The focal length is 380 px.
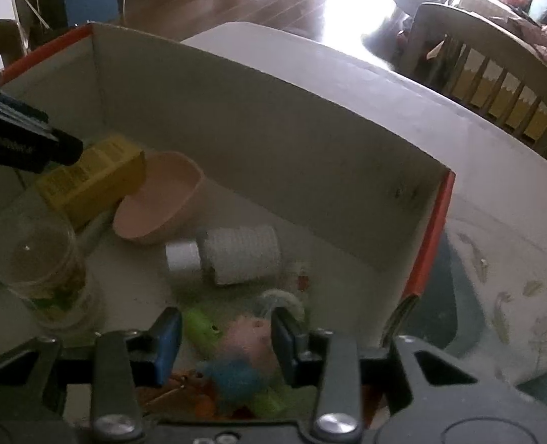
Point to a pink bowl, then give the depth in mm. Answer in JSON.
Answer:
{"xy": [161, 204], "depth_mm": 248}

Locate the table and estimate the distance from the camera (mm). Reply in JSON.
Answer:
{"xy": [539, 288], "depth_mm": 291}

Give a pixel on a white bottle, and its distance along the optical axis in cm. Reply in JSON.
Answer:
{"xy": [230, 257], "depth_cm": 21.2}

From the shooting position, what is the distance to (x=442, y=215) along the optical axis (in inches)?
6.68

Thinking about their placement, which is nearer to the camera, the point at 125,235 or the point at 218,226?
the point at 125,235

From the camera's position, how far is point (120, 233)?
0.233m

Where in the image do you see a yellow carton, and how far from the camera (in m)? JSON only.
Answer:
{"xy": [95, 180], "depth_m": 0.220}

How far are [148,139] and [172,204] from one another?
0.090m

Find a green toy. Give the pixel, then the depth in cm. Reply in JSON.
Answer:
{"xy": [203, 328], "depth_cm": 20.6}

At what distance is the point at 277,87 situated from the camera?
0.215 metres

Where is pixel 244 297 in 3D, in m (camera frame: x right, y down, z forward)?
(-0.018, 0.046, 0.227)

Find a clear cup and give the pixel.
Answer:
(44,272)

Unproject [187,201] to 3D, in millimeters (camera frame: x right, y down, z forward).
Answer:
(-55, -13, 236)

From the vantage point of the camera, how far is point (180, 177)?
0.255 metres

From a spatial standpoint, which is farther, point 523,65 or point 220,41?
point 523,65

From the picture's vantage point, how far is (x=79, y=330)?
18.5 centimetres

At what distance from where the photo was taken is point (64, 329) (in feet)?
0.579

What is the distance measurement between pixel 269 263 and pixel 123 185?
11.5cm

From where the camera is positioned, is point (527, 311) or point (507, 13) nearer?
point (527, 311)

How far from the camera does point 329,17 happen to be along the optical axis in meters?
2.441

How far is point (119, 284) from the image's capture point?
23.1 centimetres

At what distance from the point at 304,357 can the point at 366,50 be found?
245.2 cm

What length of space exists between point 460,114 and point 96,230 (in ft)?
1.454
